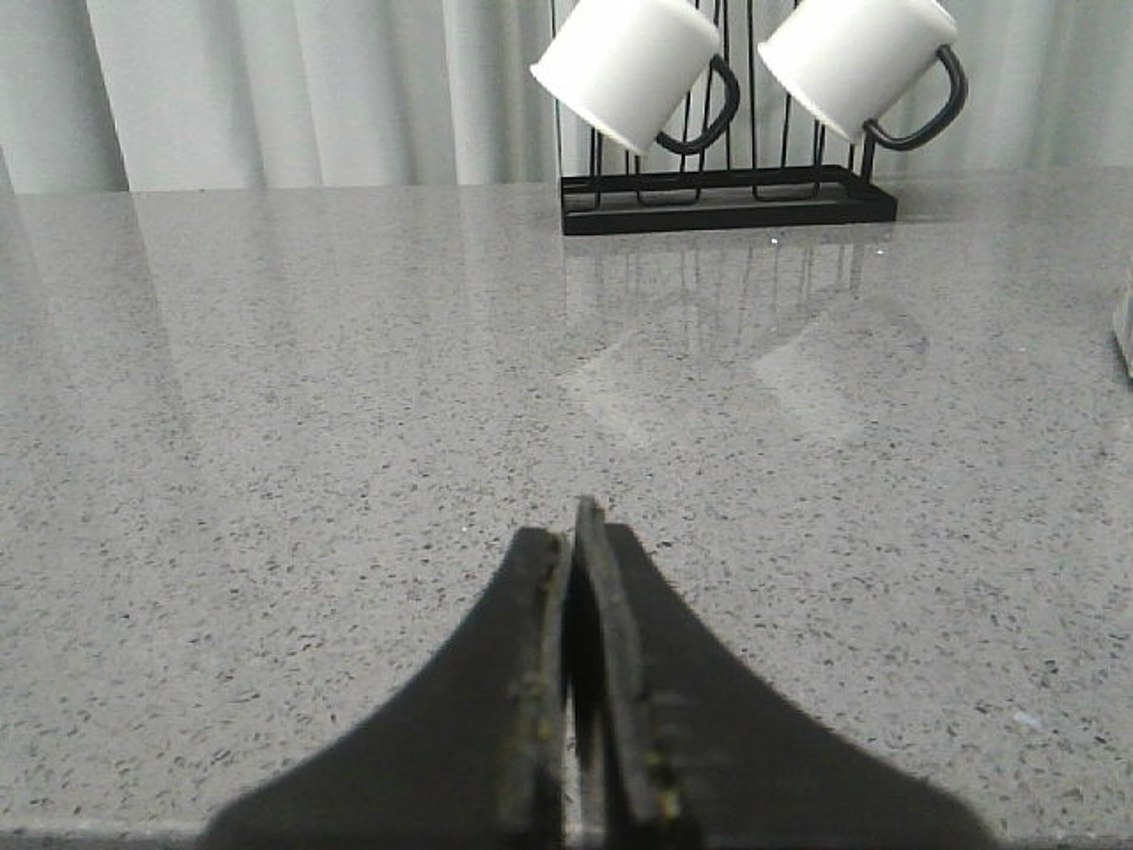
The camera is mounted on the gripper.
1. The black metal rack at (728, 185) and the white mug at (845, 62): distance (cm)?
18.3 cm
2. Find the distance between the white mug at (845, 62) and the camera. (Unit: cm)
52.6 cm
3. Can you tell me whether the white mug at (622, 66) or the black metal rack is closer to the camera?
the white mug
